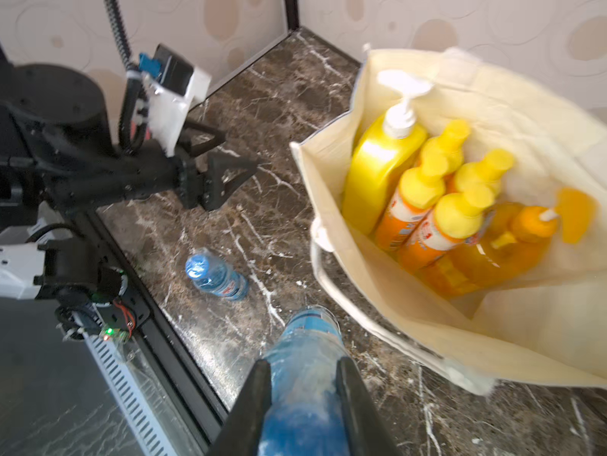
the point at x=562, y=167 camera depth:
261 millimetres
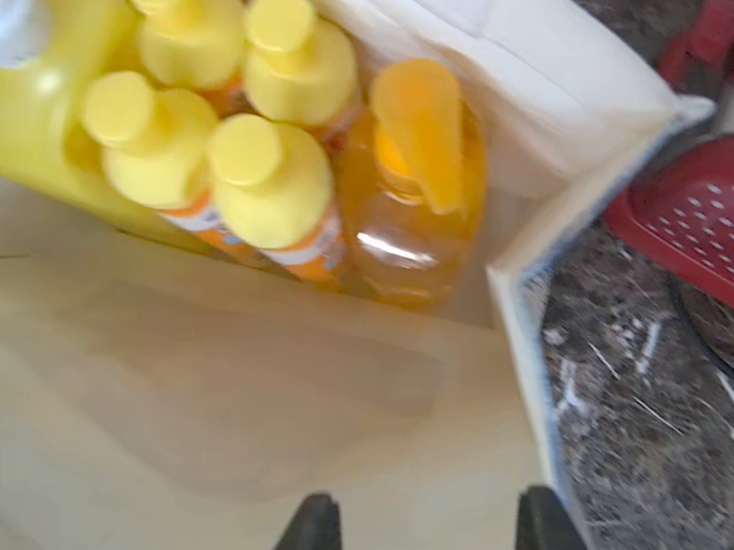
the point at x=643, y=325 camera depth:
446 millimetres
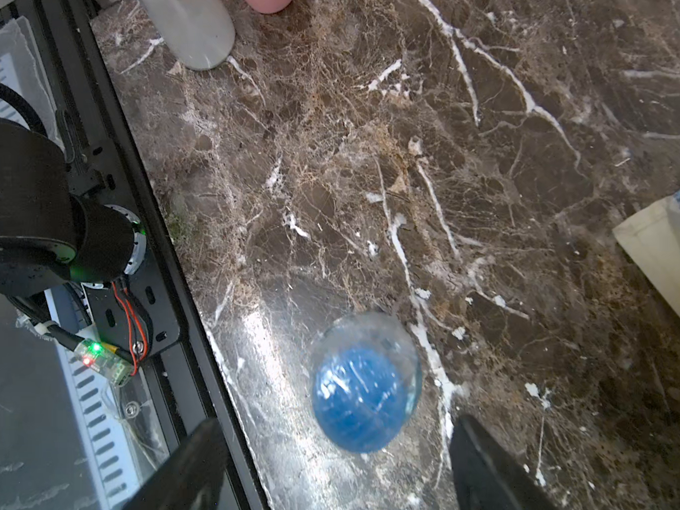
the point at x=29, y=64 camera depth:
346 millimetres
